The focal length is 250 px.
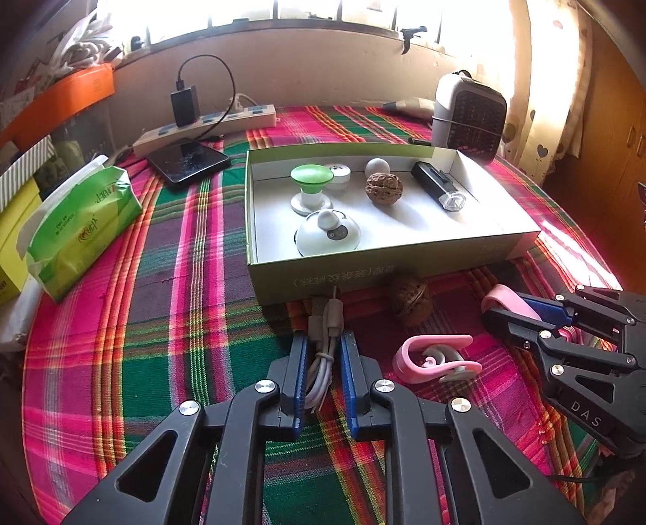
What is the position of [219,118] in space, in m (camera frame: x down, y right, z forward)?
(-0.255, -0.169, 0.323)

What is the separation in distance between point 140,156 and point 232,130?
0.168 meters

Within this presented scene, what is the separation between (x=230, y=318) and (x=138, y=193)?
22.1 centimetres

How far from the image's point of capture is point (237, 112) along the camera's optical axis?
0.337 m

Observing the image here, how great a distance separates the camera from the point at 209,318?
136 millimetres

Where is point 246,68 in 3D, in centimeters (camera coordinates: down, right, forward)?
(-43.4, -16.0, 37.0)

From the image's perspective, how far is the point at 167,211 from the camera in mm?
199

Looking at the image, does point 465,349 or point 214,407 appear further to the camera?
point 465,349

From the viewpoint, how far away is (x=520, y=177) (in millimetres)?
325

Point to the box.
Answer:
(363, 275)

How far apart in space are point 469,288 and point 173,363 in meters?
0.199

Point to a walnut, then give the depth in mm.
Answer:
(384, 188), 191 mm

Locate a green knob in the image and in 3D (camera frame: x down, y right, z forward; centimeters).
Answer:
(311, 182), at (-6.7, -0.8, 17.3)

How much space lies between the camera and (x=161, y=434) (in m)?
0.050

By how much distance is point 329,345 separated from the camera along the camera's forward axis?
11.9 cm

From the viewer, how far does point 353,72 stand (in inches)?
17.01

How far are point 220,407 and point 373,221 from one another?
0.170m

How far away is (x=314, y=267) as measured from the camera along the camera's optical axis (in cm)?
12.7

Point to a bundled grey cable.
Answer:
[323, 355]

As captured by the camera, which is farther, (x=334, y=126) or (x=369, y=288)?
(x=334, y=126)

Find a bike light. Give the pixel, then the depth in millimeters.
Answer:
(438, 186), 210 millimeters

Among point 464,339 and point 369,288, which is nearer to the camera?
point 464,339

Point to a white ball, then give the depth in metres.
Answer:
(378, 166), 0.215 metres
